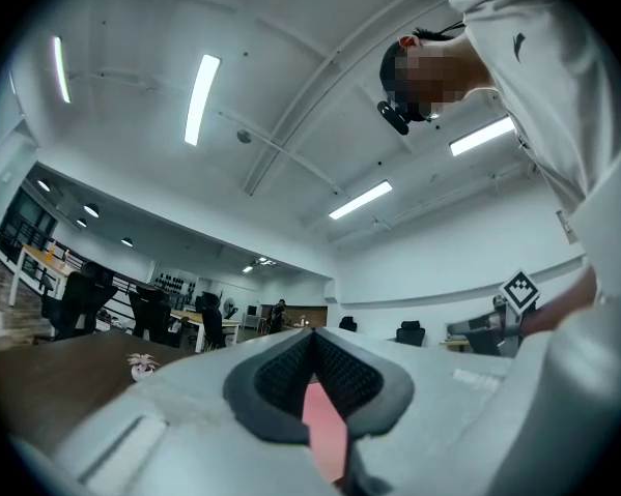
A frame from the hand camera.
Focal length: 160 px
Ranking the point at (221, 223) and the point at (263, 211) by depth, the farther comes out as the point at (263, 211).
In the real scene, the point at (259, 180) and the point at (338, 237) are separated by 2.31m, point to point.
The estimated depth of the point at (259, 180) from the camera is 2.79m.
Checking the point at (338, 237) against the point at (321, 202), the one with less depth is the point at (321, 202).
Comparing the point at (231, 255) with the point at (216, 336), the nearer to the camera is the point at (216, 336).
